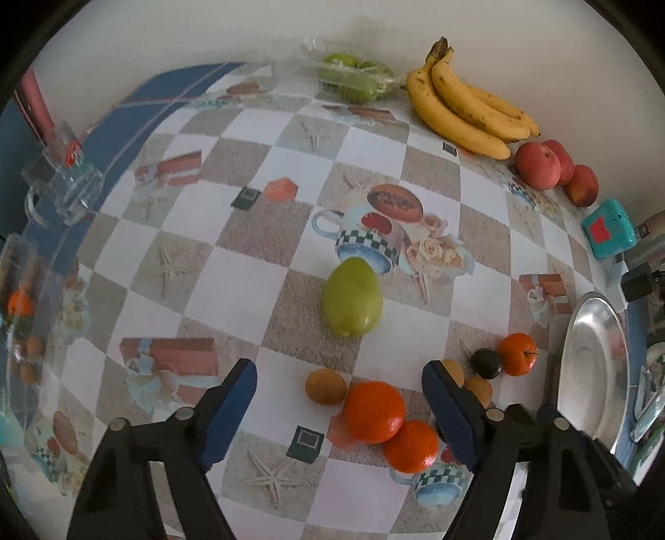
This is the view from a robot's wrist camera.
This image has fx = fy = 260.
### Looking at this photo, what's the depth of the spot at 444,266 (millimeters)?
205

### The spot at 258,318 — depth (millimeters)?
176

### Give the 3D distance separating the spot at 444,266 and the spot at 186,115. Report lengths in millimeters.
359

### quick check: the spot at 186,115 or the spot at 168,318 closer to cam?
spot at 168,318

### Give an estimate of the distance between the spot at 294,129 and the spot at 168,318. Report lengths in millimeters.
225

### How much distance lies between the spot at 294,246 and the spot at 230,479, point to point (millimeters)?
186

### What's the depth of the spot at 294,129 in this frame (millimeters)?
236

